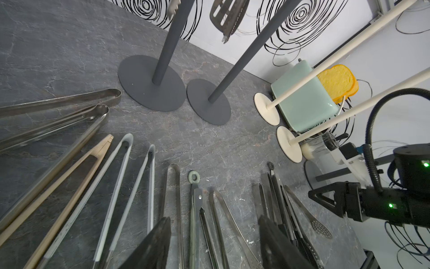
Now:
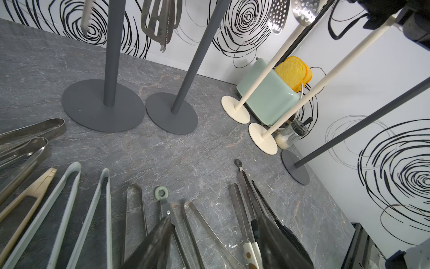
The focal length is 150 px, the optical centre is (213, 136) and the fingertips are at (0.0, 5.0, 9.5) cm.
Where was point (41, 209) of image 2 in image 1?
[102, 169]
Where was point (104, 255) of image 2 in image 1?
[145, 221]
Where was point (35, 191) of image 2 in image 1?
[98, 152]
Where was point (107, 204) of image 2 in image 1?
[151, 177]
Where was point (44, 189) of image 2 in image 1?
[104, 153]
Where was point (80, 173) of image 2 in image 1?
[132, 144]
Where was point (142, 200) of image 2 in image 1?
[178, 180]
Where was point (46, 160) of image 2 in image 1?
[104, 126]
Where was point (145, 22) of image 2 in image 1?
[215, 10]
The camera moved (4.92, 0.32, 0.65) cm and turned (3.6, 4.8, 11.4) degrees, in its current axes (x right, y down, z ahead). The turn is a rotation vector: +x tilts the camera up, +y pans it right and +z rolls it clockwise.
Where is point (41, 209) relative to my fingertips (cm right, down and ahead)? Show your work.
In image 1: (102, 169)
Lens distortion: small
Without the rotation = (102, 169) rotated by (-3.6, -4.8, -11.4) degrees = (89, 206)
Shift in x = 89 − 41 = 48 px
Pixels from centre = 89 − 213 = -124 px
Depth = (focal length × move right − pixels from centre × move ahead) ÷ shift = (150 × 4.92 − (-124) × 0.65) ÷ 48 = (738 − (-80.6)) ÷ 48 = 818.6 ÷ 48 = 17.1 cm
Right of the camera ≈ -19.6 cm
Down from the camera ≈ 7.8 cm
From the fingertips = (right, down, depth) − fingertips = (-19.6, 7.8, 17.1) − (0.0, 5.0, 9.5) = (-19.6, 2.8, 7.6) cm
Would the fingertips close on that exact spot? no
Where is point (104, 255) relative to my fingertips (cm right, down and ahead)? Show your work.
In image 1: (145, 221)
Lens distortion: small
Without the rotation = (145, 221) rotated by (-3.6, -4.8, -11.4) degrees = (147, 252)
Shift in x = 147 − 104 = 43 px
Pixels from centre = 147 − 213 = -66 px
Depth = (focal length × move right − pixels from centre × move ahead) ÷ shift = (150 × 4.92 − (-66) × 0.65) ÷ 43 = (738 − (-42.9)) ÷ 43 = 780.9 ÷ 43 = 18.2 cm
Right of the camera ≈ -13.3 cm
Down from the camera ≈ 13.6 cm
From the fingertips = (right, down, depth) − fingertips = (-13.3, 13.6, 18.2) − (0.0, 5.0, 9.5) = (-13.3, 8.6, 8.7) cm
Would the fingertips close on that exact spot? no
